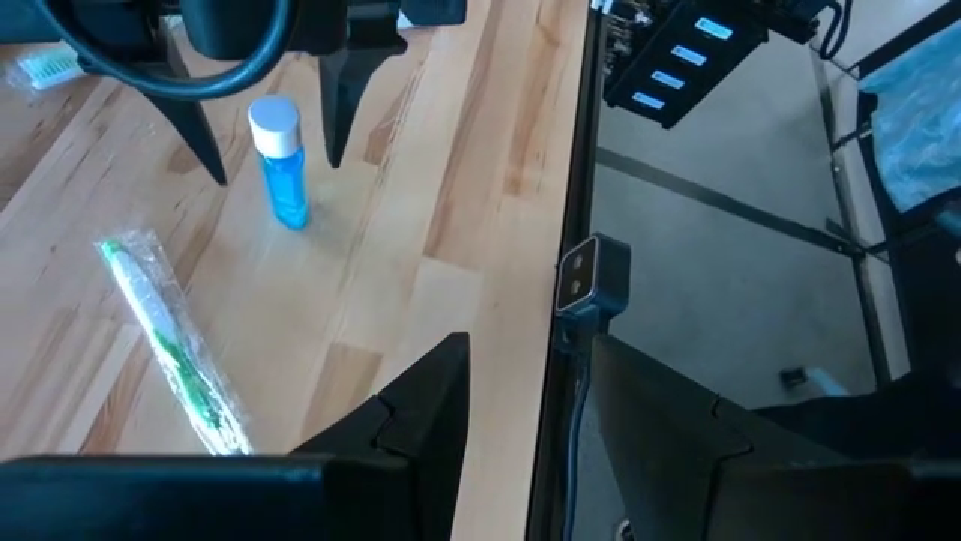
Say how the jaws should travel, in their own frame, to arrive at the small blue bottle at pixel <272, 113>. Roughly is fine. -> 11cm to the left, 5cm up and 14cm forward.
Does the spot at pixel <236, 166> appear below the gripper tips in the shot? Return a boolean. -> False.
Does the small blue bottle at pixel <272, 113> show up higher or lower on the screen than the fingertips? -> Higher.
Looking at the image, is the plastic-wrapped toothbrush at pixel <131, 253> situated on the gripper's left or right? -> Left.
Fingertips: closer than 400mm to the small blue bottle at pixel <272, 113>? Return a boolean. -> True
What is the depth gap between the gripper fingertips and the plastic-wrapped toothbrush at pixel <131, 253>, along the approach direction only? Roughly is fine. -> 15cm.
